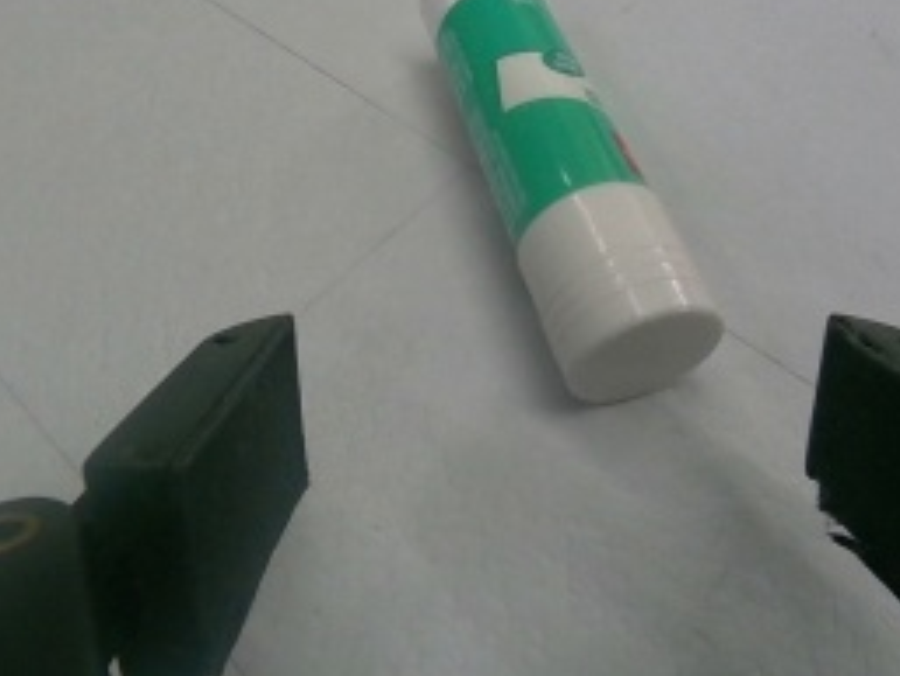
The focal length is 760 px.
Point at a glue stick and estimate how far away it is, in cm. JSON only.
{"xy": [632, 323], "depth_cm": 10.8}
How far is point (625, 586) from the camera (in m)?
0.11
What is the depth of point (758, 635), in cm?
10.8
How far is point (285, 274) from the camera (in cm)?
14.6
